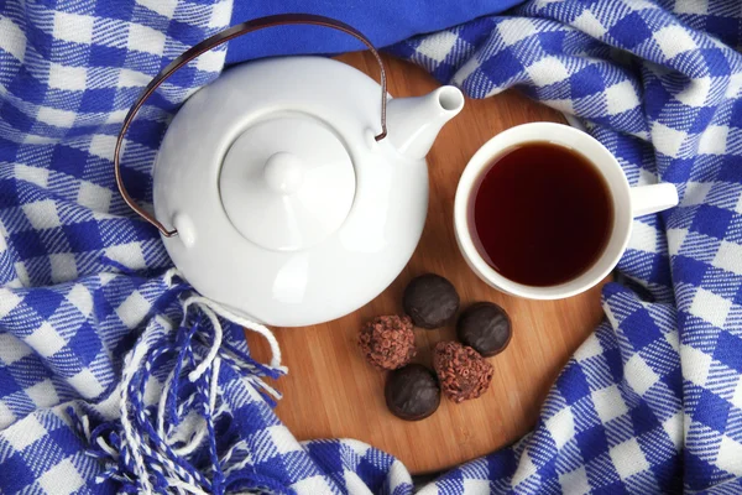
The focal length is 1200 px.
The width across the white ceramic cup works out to 9.7 cm.
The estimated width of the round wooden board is 22.5 cm.
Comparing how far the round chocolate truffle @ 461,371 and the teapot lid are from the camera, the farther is the round chocolate truffle.
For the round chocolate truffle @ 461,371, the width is 2.9 cm.
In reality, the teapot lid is 6.8 cm wide.
